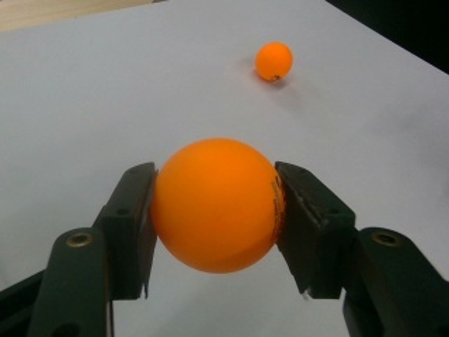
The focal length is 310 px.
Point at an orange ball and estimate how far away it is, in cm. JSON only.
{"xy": [216, 208], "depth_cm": 6.8}
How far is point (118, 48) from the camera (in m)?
0.333
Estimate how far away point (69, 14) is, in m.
0.386
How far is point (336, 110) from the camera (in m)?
0.338
